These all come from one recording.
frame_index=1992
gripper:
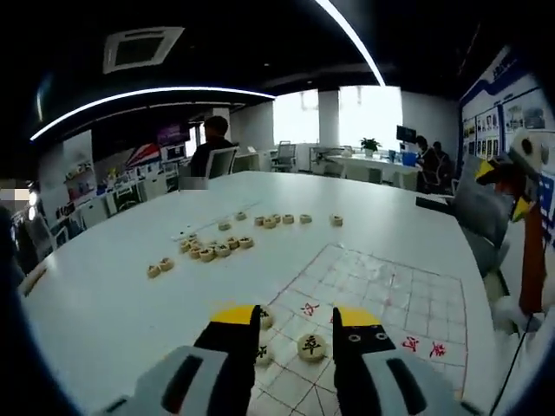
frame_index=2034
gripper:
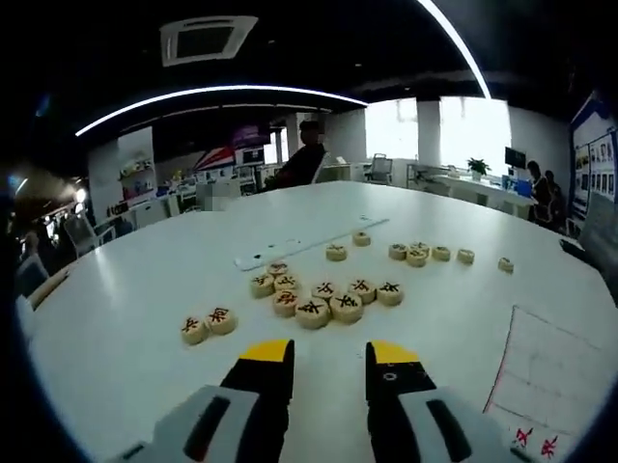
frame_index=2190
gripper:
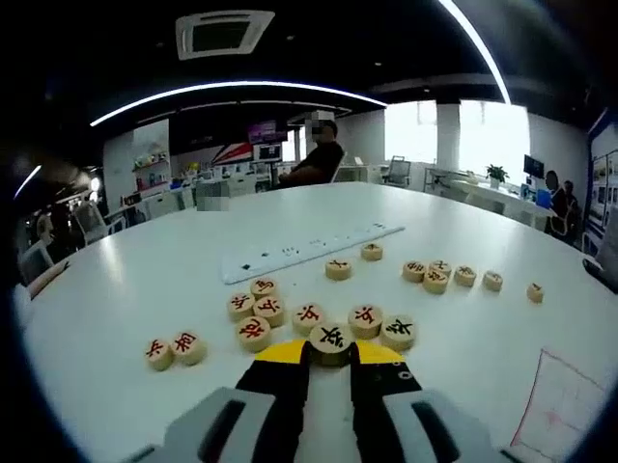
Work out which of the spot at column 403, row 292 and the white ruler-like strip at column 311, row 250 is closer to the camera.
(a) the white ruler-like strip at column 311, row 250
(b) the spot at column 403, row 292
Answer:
(b) the spot at column 403, row 292
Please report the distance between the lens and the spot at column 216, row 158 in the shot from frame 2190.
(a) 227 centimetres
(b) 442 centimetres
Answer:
(b) 442 centimetres
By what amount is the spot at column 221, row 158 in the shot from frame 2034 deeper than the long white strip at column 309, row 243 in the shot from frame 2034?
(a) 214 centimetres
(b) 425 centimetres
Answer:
(b) 425 centimetres
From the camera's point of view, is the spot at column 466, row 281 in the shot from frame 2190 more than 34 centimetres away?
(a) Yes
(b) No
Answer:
(b) No
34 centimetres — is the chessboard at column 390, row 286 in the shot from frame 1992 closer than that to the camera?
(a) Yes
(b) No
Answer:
(a) Yes
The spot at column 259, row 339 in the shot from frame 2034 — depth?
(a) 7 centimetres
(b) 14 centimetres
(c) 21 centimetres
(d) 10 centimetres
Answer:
(b) 14 centimetres
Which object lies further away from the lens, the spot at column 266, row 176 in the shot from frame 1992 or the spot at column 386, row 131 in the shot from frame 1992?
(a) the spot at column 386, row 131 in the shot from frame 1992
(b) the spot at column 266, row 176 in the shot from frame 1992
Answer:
(a) the spot at column 386, row 131 in the shot from frame 1992
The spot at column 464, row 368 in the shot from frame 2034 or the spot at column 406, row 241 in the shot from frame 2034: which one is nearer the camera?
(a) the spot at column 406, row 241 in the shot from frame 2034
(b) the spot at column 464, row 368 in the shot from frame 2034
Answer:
(b) the spot at column 464, row 368 in the shot from frame 2034
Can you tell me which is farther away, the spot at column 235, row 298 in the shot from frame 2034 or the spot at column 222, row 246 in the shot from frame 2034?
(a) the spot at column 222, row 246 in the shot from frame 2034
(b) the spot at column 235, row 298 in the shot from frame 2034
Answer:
(a) the spot at column 222, row 246 in the shot from frame 2034
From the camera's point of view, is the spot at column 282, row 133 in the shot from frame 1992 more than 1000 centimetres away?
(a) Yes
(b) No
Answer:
(b) No
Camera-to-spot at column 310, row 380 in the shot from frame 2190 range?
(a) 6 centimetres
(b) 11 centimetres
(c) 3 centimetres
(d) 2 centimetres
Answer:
(b) 11 centimetres
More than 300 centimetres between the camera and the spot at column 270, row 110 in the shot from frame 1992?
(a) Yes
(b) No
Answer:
(a) Yes
